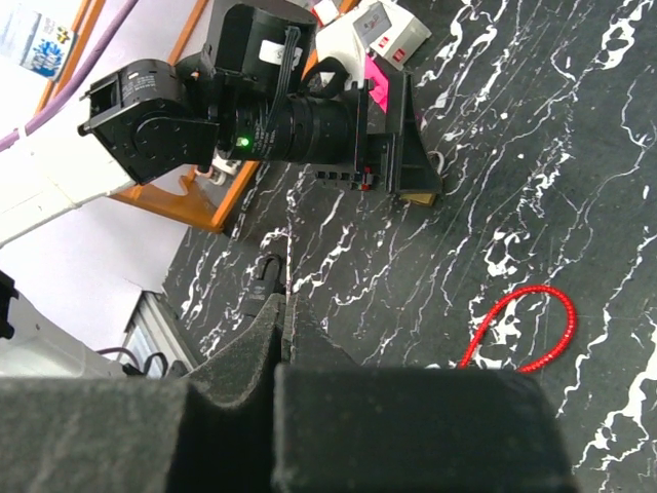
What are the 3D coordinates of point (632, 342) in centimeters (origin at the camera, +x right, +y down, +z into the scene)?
(20.5, 6.5, 30.6)

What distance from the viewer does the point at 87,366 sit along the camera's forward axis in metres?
0.476

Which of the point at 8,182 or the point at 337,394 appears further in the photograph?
the point at 8,182

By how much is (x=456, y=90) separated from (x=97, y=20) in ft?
1.308

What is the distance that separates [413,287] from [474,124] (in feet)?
0.560

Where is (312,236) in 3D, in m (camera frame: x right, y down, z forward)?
(-0.021, -0.012, 0.567)

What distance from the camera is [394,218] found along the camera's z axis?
0.481m

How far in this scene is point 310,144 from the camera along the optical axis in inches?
14.25

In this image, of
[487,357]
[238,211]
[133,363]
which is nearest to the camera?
[487,357]

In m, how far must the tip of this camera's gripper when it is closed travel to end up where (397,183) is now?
0.250

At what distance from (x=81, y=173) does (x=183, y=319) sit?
48.9 cm

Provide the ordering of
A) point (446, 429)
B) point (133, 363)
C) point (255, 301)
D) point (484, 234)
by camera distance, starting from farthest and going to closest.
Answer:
point (133, 363)
point (255, 301)
point (484, 234)
point (446, 429)

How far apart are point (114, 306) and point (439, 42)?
28.86 inches

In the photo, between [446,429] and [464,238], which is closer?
[446,429]

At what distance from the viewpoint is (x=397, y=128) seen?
369mm

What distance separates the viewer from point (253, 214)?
680mm

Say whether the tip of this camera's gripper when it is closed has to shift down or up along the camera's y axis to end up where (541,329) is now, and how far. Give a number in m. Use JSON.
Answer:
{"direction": "down", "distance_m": 0.045}

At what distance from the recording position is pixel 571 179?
36.5 cm

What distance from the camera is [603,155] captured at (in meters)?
0.353

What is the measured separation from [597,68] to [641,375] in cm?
24.5

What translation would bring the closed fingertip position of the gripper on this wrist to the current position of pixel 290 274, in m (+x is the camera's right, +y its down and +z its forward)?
(-0.037, 0.018, 0.431)

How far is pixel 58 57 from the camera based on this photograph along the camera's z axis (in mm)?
499

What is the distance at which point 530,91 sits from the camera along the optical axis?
1.352 ft

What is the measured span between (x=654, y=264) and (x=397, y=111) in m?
0.213

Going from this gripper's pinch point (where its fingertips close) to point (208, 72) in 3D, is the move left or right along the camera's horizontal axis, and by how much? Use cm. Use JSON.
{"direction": "left", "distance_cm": 7.0}

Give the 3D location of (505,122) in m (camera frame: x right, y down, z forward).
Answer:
(0.164, -0.115, 0.421)
